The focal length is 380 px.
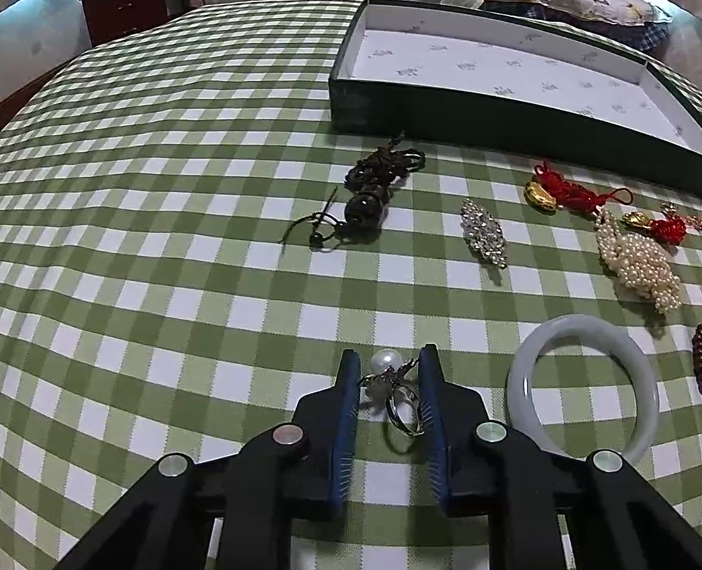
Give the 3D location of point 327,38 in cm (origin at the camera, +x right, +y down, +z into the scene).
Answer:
(-2.9, -23.7, 31.5)

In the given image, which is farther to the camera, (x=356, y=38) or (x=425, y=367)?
(x=356, y=38)

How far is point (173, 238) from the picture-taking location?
0.170 meters

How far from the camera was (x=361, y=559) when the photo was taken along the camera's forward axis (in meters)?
0.097

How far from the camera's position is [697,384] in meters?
0.121

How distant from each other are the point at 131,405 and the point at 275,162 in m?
0.143

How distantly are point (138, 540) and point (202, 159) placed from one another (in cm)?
20.1

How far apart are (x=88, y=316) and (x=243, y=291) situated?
78mm

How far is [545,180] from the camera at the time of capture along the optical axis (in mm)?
185

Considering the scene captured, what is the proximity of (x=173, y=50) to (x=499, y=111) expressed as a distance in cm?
34.2

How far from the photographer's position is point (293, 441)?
7.6 centimetres

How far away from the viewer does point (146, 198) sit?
186mm

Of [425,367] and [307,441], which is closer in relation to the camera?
[307,441]

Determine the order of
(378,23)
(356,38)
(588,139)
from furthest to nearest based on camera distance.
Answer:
1. (378,23)
2. (356,38)
3. (588,139)

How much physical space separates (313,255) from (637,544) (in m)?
0.152

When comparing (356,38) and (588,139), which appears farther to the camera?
(356,38)

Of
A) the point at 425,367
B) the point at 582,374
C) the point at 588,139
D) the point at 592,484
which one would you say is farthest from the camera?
the point at 588,139

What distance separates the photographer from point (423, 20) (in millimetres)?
313

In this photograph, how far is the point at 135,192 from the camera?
189mm

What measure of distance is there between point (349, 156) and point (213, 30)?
305 millimetres

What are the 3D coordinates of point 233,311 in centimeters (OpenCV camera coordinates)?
(-4.7, 1.1, 14.9)

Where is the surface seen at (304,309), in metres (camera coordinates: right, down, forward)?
(-0.018, 0.010, 0.149)

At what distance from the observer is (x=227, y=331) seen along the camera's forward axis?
0.471 feet
